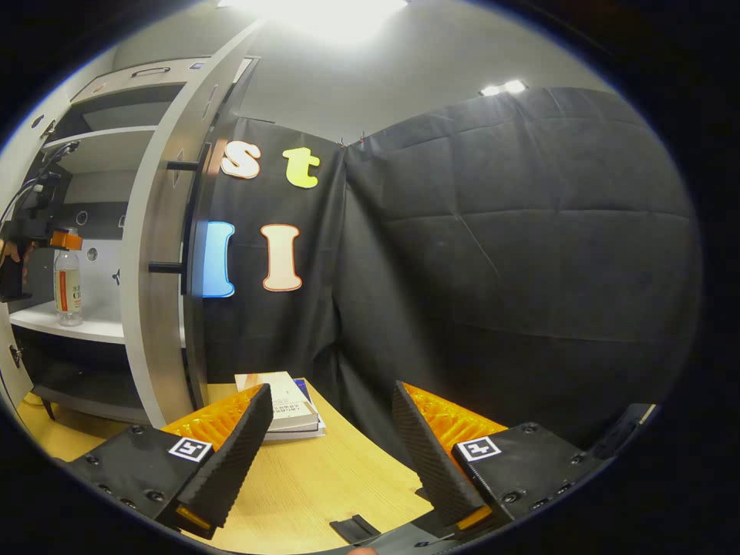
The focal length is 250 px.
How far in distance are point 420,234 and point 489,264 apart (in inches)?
11.15

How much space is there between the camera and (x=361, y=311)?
1.015 m

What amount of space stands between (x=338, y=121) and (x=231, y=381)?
1.714m

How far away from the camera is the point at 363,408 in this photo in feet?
2.952

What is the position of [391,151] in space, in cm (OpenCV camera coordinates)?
(11.9, -64.5, 97.7)

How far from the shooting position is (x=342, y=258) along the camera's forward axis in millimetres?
1123

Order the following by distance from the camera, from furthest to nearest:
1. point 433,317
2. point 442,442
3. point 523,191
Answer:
point 433,317 → point 523,191 → point 442,442

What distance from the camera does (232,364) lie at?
2.511ft

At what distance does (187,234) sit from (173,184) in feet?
0.307

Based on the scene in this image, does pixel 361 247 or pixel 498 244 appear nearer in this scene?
pixel 498 244

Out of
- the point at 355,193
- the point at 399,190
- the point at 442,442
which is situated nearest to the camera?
the point at 442,442

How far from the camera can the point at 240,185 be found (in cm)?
82.2

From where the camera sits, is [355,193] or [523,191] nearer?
[523,191]

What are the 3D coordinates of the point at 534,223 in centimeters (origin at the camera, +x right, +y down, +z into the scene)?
(49.0, -17.8, 58.1)

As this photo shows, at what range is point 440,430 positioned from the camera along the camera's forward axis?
0.090m

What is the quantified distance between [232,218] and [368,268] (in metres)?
0.593

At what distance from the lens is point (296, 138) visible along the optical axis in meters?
1.042

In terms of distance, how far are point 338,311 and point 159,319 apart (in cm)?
93.1

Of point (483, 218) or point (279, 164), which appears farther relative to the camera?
point (279, 164)

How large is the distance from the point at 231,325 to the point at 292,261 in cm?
39.0

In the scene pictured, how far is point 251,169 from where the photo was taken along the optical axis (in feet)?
2.826

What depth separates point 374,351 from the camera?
947 mm

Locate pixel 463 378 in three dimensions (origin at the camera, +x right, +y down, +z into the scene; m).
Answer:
(0.325, 0.370, 0.711)
